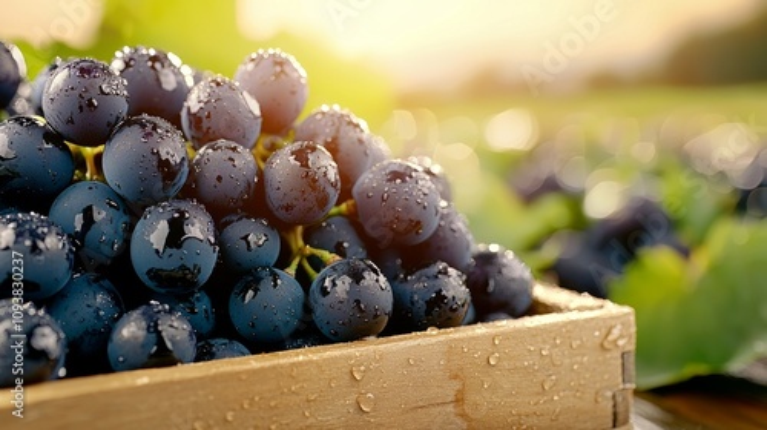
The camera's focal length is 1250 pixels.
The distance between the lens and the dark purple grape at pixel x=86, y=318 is 27.8 centimetres.
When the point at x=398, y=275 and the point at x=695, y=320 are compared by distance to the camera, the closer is the point at x=398, y=275.
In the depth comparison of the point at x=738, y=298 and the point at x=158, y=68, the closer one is the point at x=158, y=68.
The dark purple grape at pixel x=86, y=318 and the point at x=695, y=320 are 21.1 centimetres apart.
